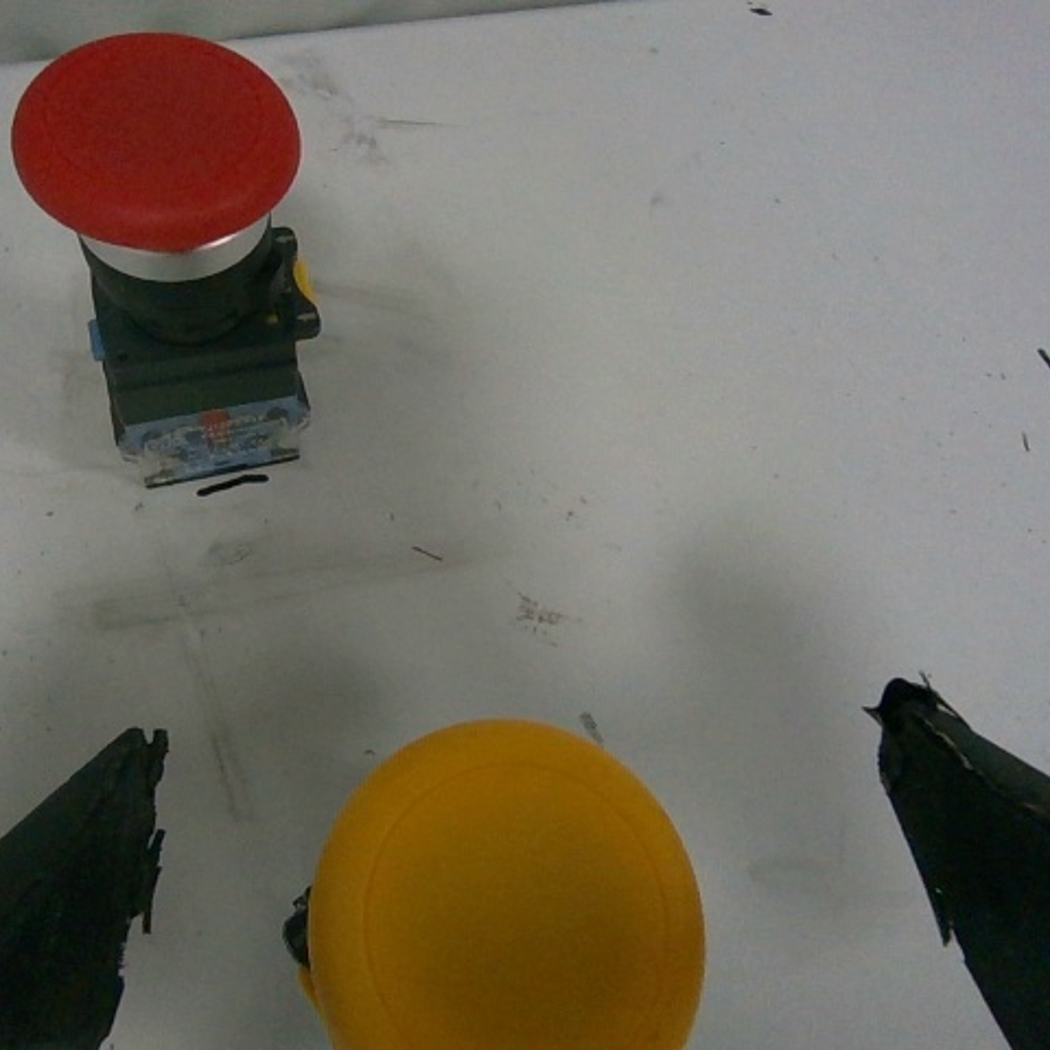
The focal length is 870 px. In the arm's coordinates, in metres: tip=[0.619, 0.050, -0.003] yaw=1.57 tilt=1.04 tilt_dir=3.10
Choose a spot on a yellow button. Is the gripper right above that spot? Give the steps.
Yellow button: pixel (502, 889)
Where the gripper would land: (481, 730)
Offset right in the image ≈ 0.000 m
Offset up in the image ≈ -0.019 m
Image right, in the arm's axes = (cos(yaw), sin(yaw)) = (cos(1.57), sin(1.57)) = (0.001, 1.000)
Image up, in the arm's axes = (-sin(yaw), cos(yaw)) = (-1.000, 0.001)
Move = offset right × image right + offset up × image up = 0.000 × (0.001, 1.000) + (-0.019) × (-1.000, 0.001) = (0.019, 0.000) m
New position = tip + move = (0.619, 0.050) + (0.019, 0.000) = (0.638, 0.050) m
Length of the move = √(0.019² + 0.000²) = 0.019 m
Lined up (within 0.02 m)? 0.019 < 0.02, so yes
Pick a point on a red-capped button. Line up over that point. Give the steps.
Red-capped button: pixel (156, 134)
Where the gripper would land: (481, 730)
Offset right in the image ≈ -0.046 m
Offset up in the image ≈ 0.080 m
Image right, in the arm's axes = (cos(yaw), sin(yaw)) = (cos(1.57), sin(1.57)) = (0.001, 1.000)
Image up, in the arm's axes = (-sin(yaw), cos(yaw)) = (-1.000, 0.001)
Move = offset right × image right + offset up × image up = -0.046 × (0.001, 1.000) + 0.080 × (-1.000, 0.001) = (-0.080, -0.046) m
New position = tip + move = (0.619, 0.050) + (-0.080, -0.046) = (0.539, 0.004) m
Length of the move = √((-0.080)² + (-0.046)²) = 0.092 m
Lined up already (within 0.02 m)? 0.092 ≥ 0.02, so no
